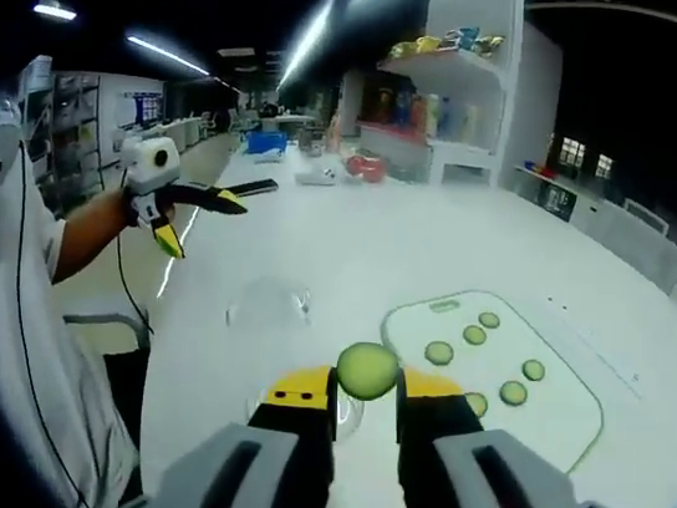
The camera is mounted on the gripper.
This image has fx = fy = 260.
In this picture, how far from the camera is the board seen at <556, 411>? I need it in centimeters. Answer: Its depth is about 16.7 cm.
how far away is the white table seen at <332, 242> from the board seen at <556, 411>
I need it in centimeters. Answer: roughly 42.9 cm
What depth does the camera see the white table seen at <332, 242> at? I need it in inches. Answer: Around 18.5 in.
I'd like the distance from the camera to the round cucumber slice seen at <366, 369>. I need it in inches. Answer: 4.5 in.
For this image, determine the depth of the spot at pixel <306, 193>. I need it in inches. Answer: Approximately 27.1 in.
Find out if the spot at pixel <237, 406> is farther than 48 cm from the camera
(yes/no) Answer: no
